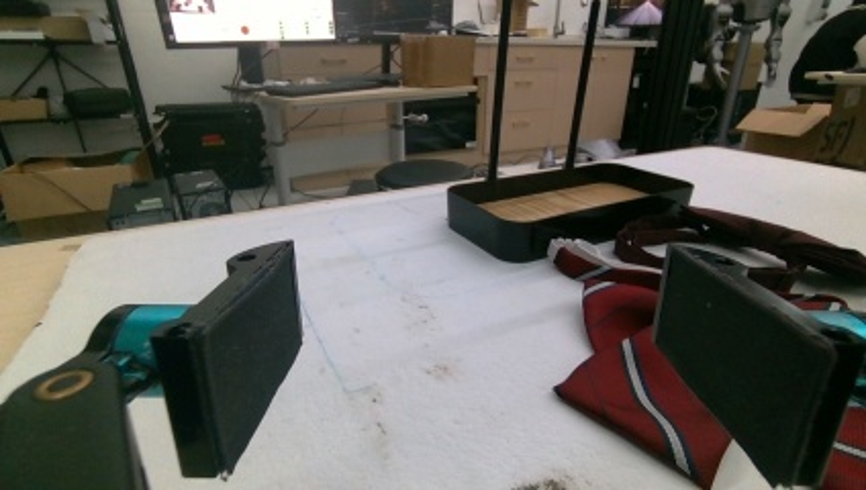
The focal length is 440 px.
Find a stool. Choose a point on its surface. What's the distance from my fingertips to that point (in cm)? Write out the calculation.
Where the fingertips would meet: at (473, 269), depth ≈ 11.2 cm
Stool: at (413, 172), depth ≈ 137.8 cm
Ahead = object depth - fingertip depth = 137.8 - 11.2 = 126.6 cm
Right of the fingertips ≈ -6.5 cm
Down from the fingertips ≈ -22.6 cm
Straight-line distance = √(ahead² + right² + down²) = √(126.6² + (-6.5)² + (-22.6)²) = 128.8 cm
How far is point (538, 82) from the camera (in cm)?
293.0
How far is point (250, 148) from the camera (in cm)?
256.2
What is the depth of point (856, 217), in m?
0.387
